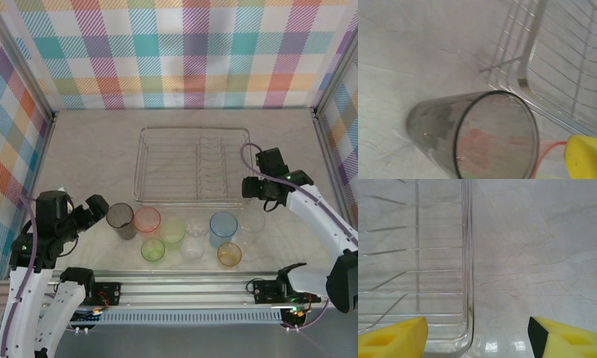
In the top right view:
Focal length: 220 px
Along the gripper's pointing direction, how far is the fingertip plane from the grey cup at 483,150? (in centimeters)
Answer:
about 10.6cm
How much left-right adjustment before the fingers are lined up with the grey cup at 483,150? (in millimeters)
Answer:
right 34mm
